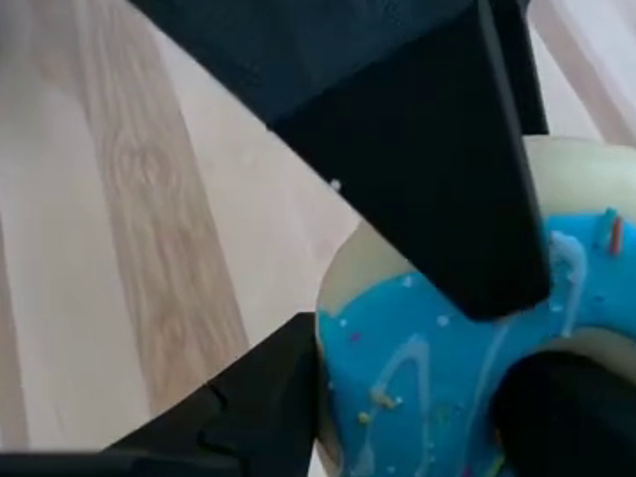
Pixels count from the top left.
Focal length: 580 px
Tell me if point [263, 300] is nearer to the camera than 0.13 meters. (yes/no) No.
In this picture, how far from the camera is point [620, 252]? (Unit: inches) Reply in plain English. In this image, the depth of point [620, 252] is roughly 2.9 inches.
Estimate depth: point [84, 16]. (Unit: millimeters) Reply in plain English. Measured from the camera, point [84, 16] is 330 millimeters away.
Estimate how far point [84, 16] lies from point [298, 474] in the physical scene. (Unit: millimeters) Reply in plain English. Point [84, 16] lies at a distance from point [298, 474] of about 319 millimeters.
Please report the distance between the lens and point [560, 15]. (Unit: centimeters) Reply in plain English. From where the picture was taken, point [560, 15] is about 43.0 centimeters away.
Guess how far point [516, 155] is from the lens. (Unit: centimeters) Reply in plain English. The z-distance from the camera to point [516, 155] is 6.2 centimeters.
